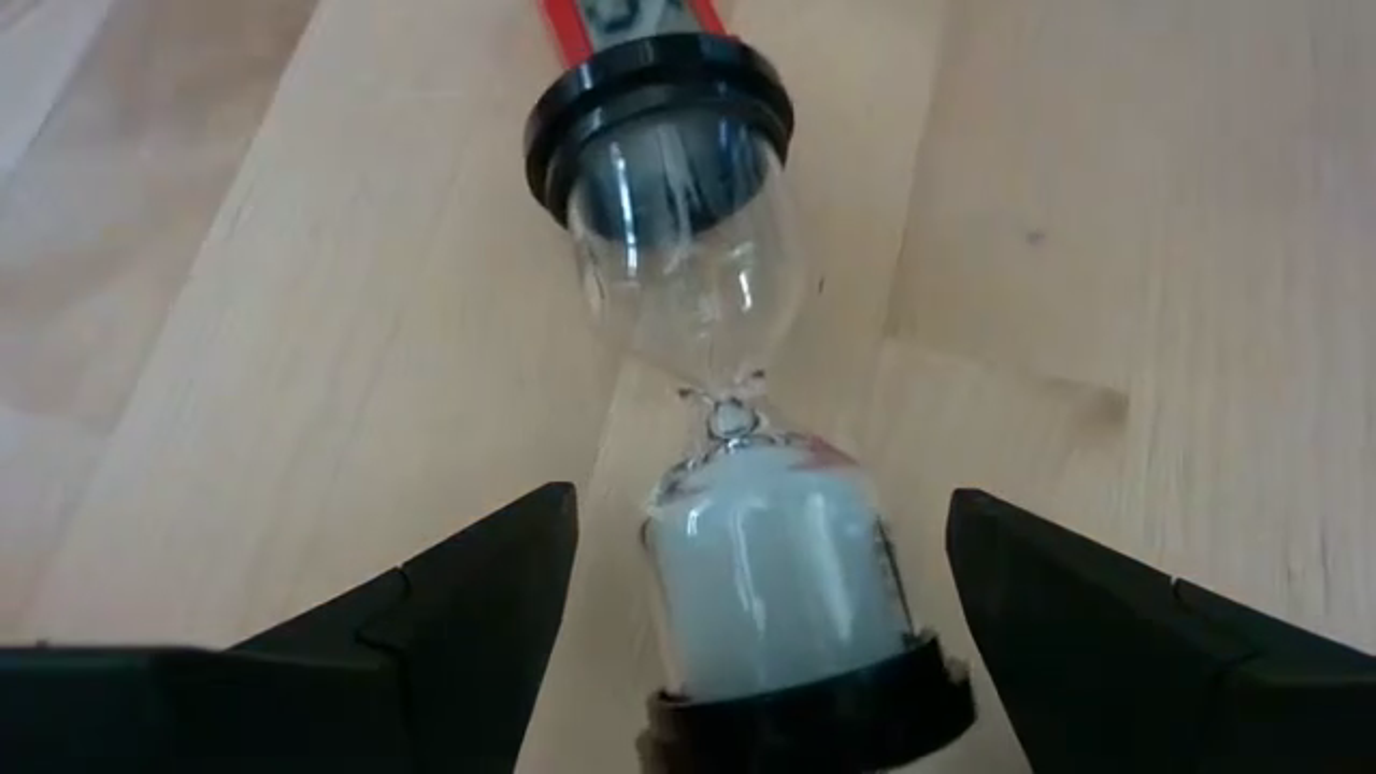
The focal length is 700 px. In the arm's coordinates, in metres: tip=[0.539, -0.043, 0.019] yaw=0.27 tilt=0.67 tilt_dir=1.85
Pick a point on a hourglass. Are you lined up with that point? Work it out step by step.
Hourglass: pixel (721, 409)
Spot straight below the gripper: (758, 515)
Gap right in the image ≈ -0.005 m
Gap up in the image ≈ 0.016 m
Image right, in the arm's axes = (cos(yaw), sin(yaw)) = (cos(0.27), sin(0.27)) = (0.964, 0.267)
Image up, in the arm's axes = (-sin(yaw), cos(yaw)) = (-0.267, 0.964)
Move = gap right × image right + gap up × image up = -0.005 × (0.964, 0.267) + 0.016 × (-0.267, 0.964) = (-0.009, 0.014) m
New position = tip + move = (0.539, -0.043) + (-0.009, 0.014) = (0.530, -0.029) m
Length of the move = √((-0.009)² + 0.014²) = 0.017 m
Lined up (within 0.02 m)? 0.017 < 0.02, so yes
